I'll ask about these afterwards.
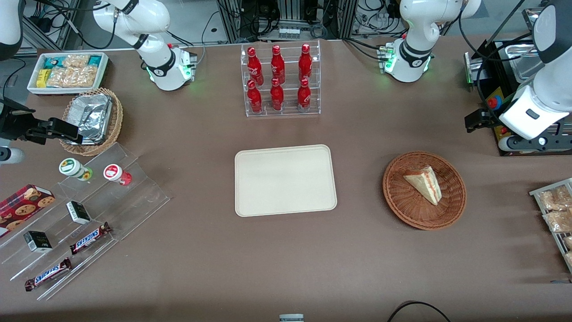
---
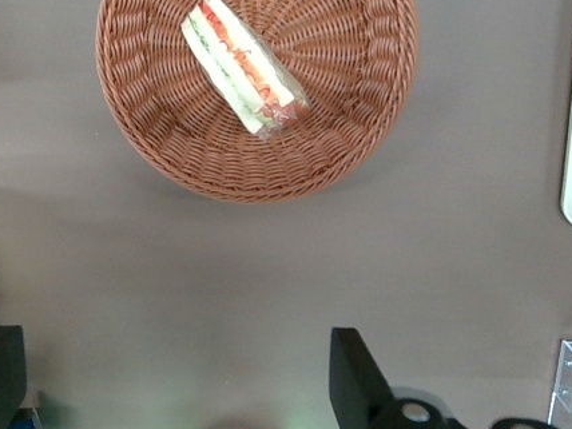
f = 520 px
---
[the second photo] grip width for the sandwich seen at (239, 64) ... 0.055 meters
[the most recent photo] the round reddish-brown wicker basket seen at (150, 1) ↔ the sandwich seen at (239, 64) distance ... 0.131 meters
